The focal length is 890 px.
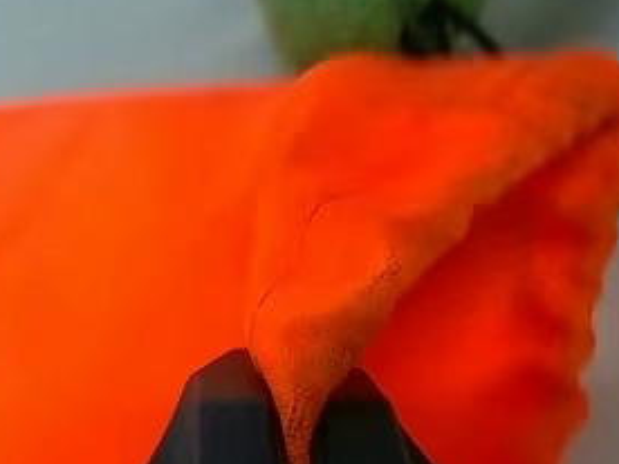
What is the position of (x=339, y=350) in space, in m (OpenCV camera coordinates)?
(0.003, 0.011, 0.082)

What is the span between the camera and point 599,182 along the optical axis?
0.117 m

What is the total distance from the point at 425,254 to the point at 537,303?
24 millimetres

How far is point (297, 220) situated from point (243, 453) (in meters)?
0.038

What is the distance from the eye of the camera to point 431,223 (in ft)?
0.319

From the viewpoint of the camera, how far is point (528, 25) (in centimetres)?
18.0

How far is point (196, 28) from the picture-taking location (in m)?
0.232

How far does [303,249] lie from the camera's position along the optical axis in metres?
0.094

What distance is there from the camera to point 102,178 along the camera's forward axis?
184 millimetres

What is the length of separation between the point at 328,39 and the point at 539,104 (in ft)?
0.247

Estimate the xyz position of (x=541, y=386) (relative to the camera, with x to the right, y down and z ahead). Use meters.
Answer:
(0.028, 0.019, 0.111)

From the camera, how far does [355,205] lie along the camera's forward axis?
3.93 inches

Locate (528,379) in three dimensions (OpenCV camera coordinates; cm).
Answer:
(2.6, 1.8, 11.0)

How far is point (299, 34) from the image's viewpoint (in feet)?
0.605

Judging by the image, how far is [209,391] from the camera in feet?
0.250

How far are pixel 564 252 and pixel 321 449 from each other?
55 mm
